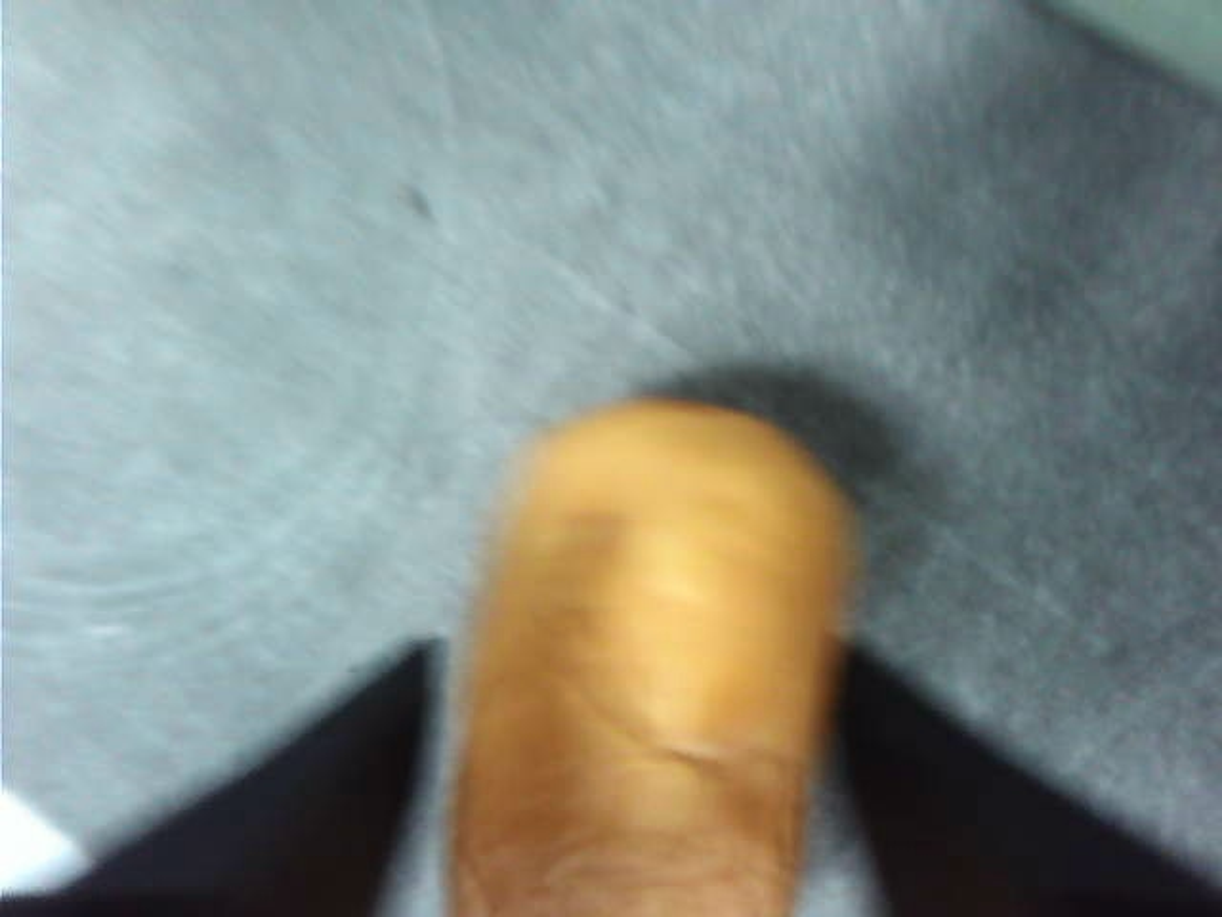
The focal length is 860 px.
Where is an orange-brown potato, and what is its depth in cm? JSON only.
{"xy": [655, 648], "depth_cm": 9.3}
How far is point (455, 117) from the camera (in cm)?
13.8
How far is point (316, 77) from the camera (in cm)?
14.1
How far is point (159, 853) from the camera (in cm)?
7.2
